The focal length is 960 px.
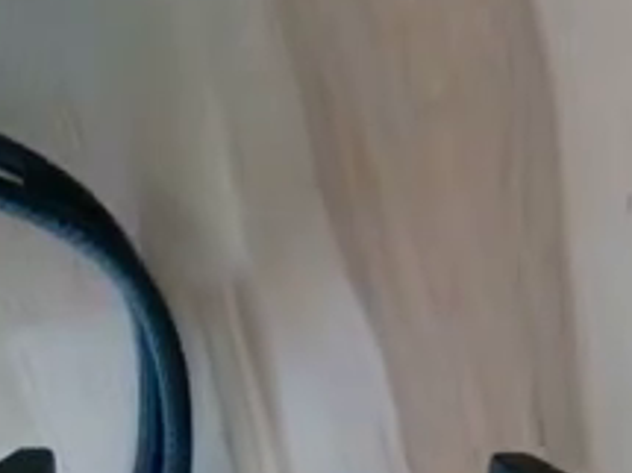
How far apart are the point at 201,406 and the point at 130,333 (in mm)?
19

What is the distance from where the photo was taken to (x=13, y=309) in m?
0.16

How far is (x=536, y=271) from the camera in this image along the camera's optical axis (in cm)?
18.1

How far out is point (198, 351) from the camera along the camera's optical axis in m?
0.17

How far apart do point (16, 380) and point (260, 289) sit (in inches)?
1.84

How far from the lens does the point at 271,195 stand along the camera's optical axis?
0.552ft

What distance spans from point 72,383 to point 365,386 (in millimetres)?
54

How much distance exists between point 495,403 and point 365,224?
4.3 cm

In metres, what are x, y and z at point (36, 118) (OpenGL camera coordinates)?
(-0.047, 0.020, -0.158)

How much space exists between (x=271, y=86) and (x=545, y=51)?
0.05 m

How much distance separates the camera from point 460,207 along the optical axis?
0.18 metres

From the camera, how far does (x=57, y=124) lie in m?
0.16

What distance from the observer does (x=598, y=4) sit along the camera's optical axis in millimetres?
174

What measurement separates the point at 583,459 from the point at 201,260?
8.5 centimetres

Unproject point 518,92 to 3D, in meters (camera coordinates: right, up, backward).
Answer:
(0.034, 0.024, -0.174)

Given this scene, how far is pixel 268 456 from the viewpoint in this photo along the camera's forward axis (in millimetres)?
176

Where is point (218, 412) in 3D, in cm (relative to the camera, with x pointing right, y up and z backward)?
(-1.8, -3.2, -17.3)

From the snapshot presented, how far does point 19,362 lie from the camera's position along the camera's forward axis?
16.4 cm
